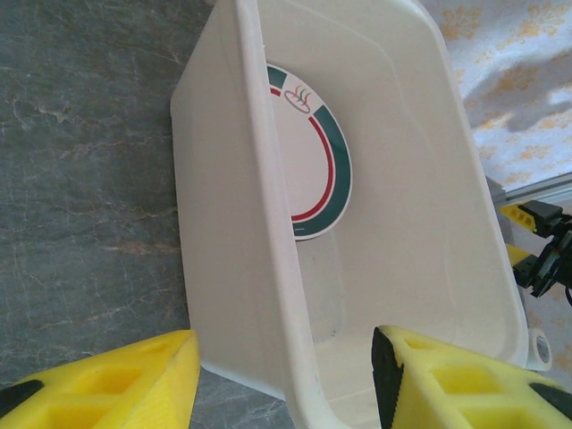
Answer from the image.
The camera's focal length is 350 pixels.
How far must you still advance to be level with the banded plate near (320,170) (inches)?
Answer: 11.6
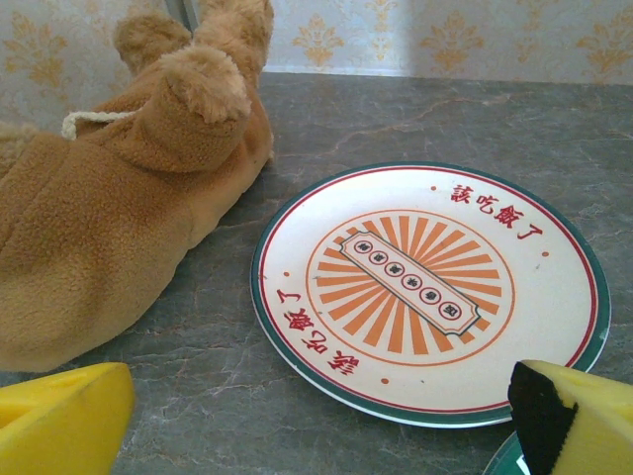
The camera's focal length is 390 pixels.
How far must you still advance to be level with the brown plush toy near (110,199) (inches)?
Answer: 3.8
